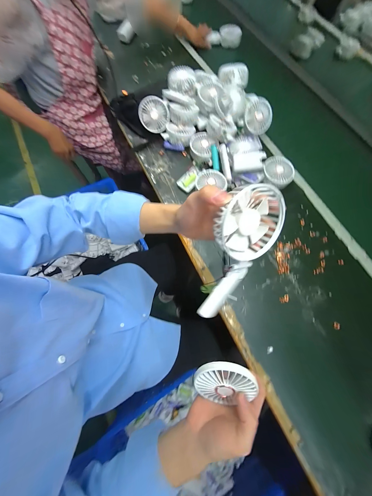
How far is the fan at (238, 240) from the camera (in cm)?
23.3
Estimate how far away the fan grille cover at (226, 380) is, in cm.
24.7
